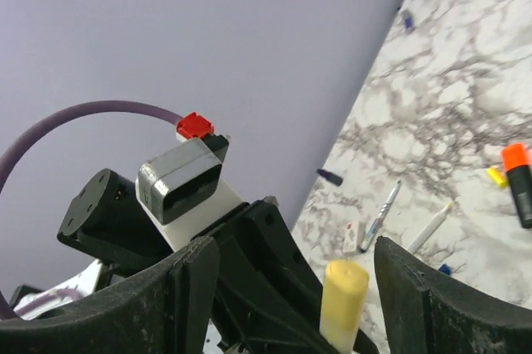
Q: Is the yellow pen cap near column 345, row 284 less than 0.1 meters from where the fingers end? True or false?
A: True
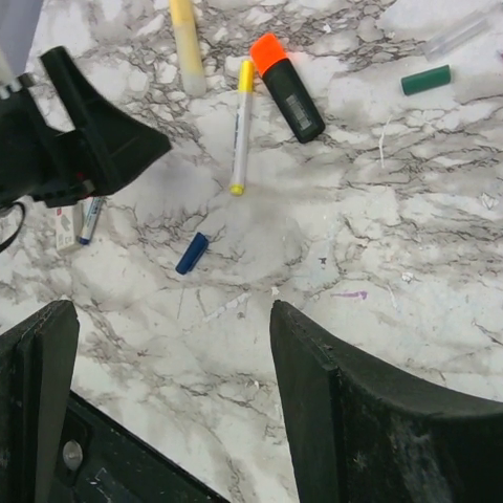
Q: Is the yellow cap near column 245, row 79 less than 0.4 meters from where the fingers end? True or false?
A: True
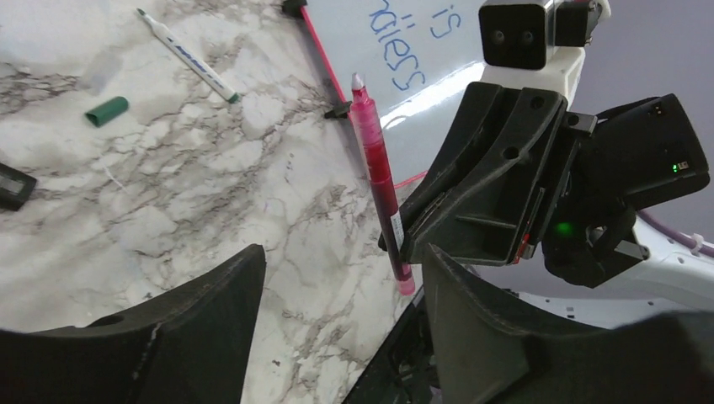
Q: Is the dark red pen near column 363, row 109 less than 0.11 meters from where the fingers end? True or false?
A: True
